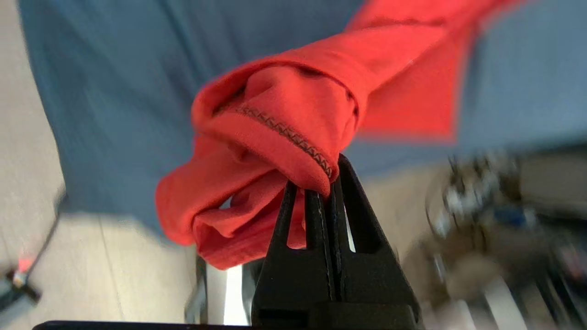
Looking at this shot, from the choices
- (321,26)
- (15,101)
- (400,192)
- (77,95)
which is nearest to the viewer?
(77,95)

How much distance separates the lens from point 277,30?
0.35m

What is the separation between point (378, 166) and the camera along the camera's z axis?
46.3cm

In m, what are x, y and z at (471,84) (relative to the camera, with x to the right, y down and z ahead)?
(0.289, -0.137, 0.482)

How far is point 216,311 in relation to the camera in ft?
2.40

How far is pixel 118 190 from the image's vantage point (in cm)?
32.2

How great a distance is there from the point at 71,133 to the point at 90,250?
62.0 cm

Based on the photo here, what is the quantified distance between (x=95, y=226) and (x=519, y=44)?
1.02 m

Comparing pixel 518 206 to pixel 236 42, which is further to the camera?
pixel 518 206

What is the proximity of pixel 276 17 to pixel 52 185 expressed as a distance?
28.27 inches

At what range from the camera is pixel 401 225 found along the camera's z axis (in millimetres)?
1185

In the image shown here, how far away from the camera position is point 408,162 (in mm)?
489

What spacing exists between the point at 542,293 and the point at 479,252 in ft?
3.39

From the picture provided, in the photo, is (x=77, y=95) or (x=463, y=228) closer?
(x=77, y=95)

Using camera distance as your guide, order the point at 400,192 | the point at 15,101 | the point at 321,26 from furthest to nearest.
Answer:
the point at 400,192 → the point at 15,101 → the point at 321,26

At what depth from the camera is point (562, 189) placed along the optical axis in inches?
46.69

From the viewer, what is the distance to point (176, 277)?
2.911 ft

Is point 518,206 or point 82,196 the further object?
point 518,206

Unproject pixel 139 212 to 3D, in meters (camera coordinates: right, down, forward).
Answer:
(-0.175, 0.050, 0.338)

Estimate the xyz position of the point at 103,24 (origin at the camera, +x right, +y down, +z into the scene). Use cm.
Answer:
(-17.4, -13.3, 27.2)

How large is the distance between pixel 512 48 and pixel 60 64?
65.2cm

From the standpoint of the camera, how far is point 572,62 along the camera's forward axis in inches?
23.11

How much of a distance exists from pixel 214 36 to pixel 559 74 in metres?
0.66
